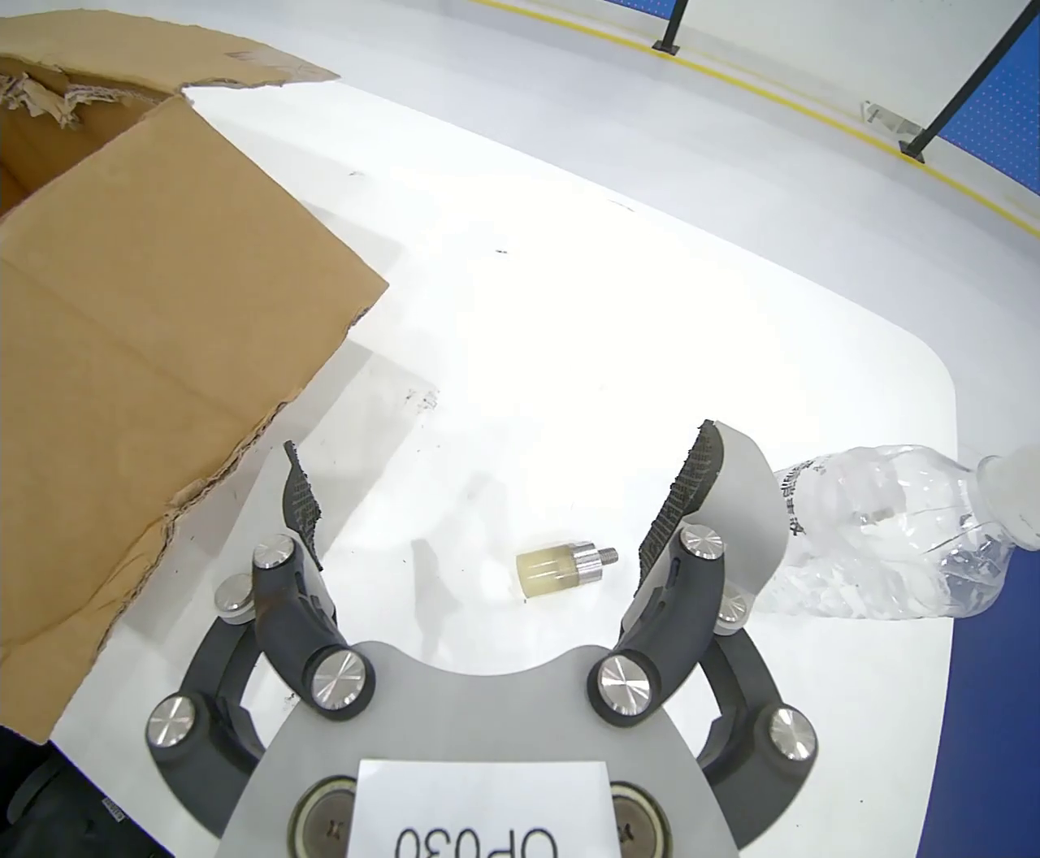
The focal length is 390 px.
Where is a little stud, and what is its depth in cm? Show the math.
Position in the image: (565, 565)
Endpoints: (517, 578), (618, 554)
Size in pixels = sqrt((618 - 517)**2 + (578 - 554)**2) = 104 px
Real size ~ 6.8 cm
Distance = focal length * real size / size in pixels = 390 * 6.8 / 104 = 25.5 cm
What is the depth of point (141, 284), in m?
0.149
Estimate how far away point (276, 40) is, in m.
1.700
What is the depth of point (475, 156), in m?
0.410
